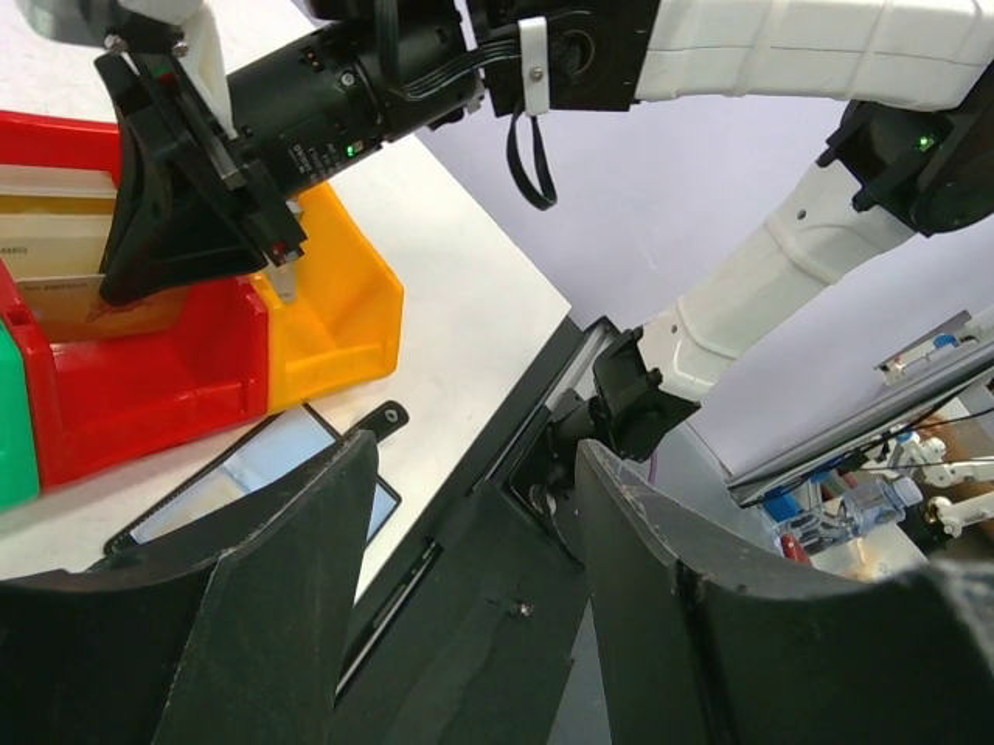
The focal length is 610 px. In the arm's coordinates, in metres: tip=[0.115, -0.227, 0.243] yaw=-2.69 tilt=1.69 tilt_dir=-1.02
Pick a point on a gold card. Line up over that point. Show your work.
Gold card: at (67, 306)
Going straight down, the gripper lands at: (148, 706)
Gap right in the picture ≈ -0.125 m
Gap up in the picture ≈ 0.165 m
Picture right, in the arm's axes = (cos(yaw), sin(yaw)) = (cos(-2.69), sin(-2.69)) = (-0.900, -0.436)
Picture up, in the arm's axes = (-sin(yaw), cos(yaw)) = (0.436, -0.900)
Move = gap right × picture right + gap up × picture up = -0.125 × (-0.900, -0.436) + 0.165 × (0.436, -0.900) = (0.184, -0.094) m
Goal = tip + move = (0.115, -0.227) + (0.184, -0.094) = (0.299, -0.321) m
Length of the move = √(0.184² + (-0.094)²) = 0.207 m
Lined up already (within 0.02 m)? 0.207 ≥ 0.02, so no
